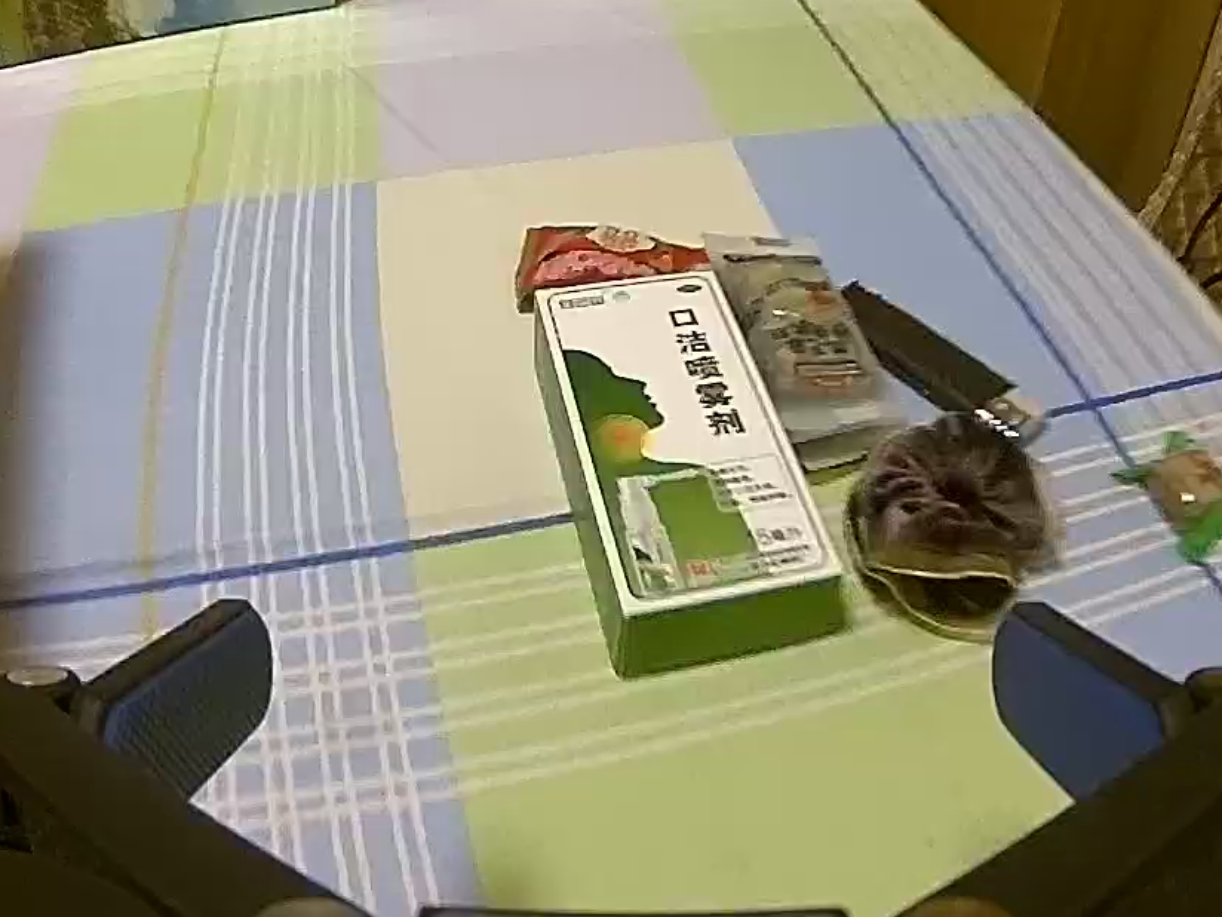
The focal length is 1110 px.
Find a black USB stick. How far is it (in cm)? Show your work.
Pixel: (939, 352)
Edges: (853, 312), (1036, 434)
Apparent span = √((1036 − 853)² + (434 − 312)²) = 220 px
Real span ≈ 7.3 cm
Depth = focal length × real span ÷ apparent span = 1110 × 7.3 ÷ 220 = 36.8 cm
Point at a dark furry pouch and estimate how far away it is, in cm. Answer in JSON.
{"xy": [946, 523], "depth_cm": 26.7}
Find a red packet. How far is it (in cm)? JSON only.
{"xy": [590, 255], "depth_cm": 36.5}
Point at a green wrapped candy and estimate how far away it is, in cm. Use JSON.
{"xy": [1187, 496], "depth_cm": 30.4}
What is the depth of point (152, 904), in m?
0.062
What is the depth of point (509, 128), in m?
0.454
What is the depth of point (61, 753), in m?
0.077
